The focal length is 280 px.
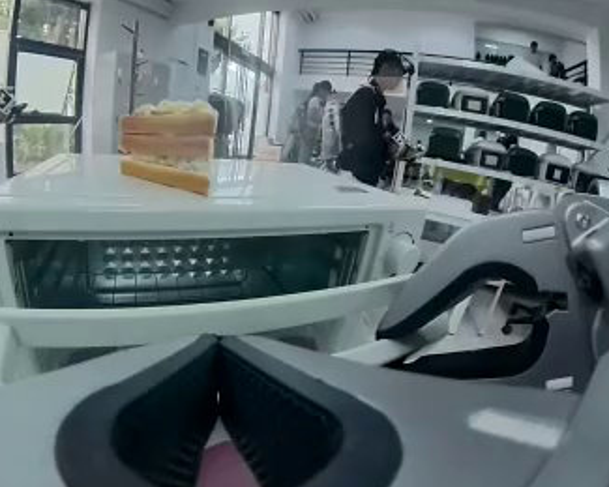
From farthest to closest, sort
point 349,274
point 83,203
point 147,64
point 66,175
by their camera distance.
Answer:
1. point 147,64
2. point 349,274
3. point 66,175
4. point 83,203

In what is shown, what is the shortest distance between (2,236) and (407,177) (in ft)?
9.149

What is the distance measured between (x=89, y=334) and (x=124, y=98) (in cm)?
333.7

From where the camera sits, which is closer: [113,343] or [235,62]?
[113,343]

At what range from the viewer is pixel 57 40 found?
5.823 feet

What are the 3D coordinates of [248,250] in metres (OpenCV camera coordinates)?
(-0.102, 0.013, 0.520)

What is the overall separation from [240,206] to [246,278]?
0.355 meters

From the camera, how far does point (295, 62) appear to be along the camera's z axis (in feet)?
13.520

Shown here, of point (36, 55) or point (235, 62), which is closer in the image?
point (36, 55)

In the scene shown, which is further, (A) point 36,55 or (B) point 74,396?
(A) point 36,55

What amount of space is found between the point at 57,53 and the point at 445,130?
400.8 centimetres

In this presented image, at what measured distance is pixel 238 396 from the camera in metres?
0.097

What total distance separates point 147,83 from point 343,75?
9.785ft

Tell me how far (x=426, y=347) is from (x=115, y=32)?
394.3cm

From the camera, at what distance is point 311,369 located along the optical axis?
0.087 m

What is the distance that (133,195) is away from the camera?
0.177 m

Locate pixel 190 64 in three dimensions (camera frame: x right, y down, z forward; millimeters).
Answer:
(-1559, -2660, 3411)

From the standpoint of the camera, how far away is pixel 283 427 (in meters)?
0.081

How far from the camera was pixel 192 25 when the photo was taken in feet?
10.573

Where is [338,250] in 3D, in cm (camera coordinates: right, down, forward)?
(3.8, 0.8, 33.3)

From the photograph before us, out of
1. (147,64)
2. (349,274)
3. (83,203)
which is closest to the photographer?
(83,203)

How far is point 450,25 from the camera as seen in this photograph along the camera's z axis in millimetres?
3241

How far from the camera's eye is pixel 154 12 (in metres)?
2.574
